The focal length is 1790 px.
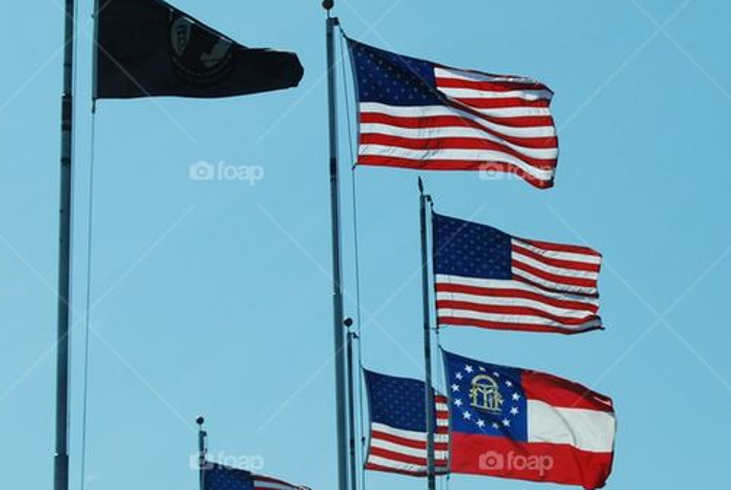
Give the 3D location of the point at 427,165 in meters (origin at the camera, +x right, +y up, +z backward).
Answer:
(0.85, 1.08, -24.50)

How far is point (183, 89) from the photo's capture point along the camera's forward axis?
62.8 feet

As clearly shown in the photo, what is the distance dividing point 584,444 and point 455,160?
630 cm

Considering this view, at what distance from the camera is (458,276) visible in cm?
2817

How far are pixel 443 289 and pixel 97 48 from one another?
1066cm

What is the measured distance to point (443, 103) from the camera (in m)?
24.7

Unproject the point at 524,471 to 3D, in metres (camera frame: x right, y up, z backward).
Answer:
(2.51, -3.57, -28.25)

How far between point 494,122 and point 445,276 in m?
4.02

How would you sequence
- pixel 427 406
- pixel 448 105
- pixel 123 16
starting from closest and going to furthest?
pixel 123 16 → pixel 448 105 → pixel 427 406

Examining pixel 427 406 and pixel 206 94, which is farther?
pixel 427 406

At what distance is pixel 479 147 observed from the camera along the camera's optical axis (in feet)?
81.0

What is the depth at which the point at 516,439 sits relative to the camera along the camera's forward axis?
28.3m

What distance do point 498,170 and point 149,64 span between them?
285 inches

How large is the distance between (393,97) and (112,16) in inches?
251

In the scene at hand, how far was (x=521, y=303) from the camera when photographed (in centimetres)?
2808

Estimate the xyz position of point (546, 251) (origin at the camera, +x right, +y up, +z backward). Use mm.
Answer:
(2850, -105, -28162)

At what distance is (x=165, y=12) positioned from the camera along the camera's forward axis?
19043 mm

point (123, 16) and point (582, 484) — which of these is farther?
point (582, 484)

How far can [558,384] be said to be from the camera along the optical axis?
28680mm

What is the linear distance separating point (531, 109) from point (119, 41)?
7.88 metres

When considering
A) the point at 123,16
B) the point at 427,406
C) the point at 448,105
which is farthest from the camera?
the point at 427,406

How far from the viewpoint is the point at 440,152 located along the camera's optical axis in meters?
24.5
